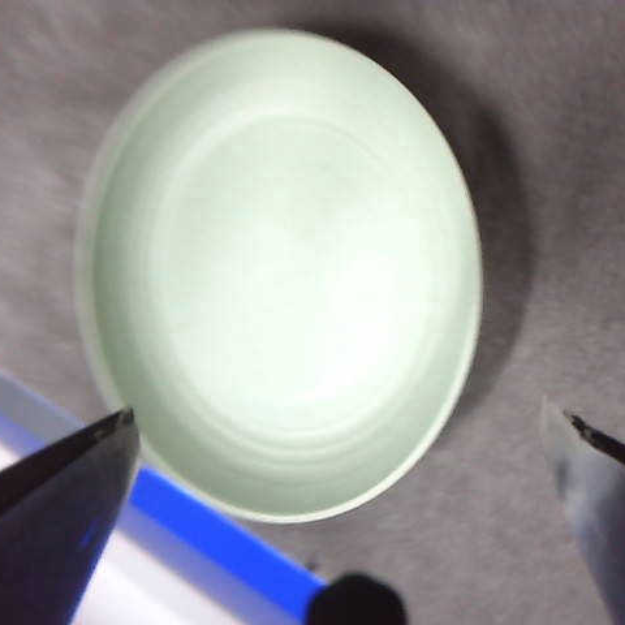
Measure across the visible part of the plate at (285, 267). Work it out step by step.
Actual size ≈ 20.3 cm
Opposite edges: (278, 30), (278, 522)
Apparent size = 522 - 30 = 492 px
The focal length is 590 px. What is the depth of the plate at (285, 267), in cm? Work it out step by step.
Depth = focal length · actual size / apparent size = 590 · 20.3 / 492 = 24.3 cm
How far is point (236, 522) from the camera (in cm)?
29.8
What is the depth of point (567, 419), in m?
0.126
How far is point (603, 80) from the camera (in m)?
0.201
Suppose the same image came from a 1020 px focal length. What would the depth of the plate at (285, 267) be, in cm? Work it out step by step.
Depth = focal length · actual size / apparent size = 1020 · 20.3 / 492 = 42.1 cm
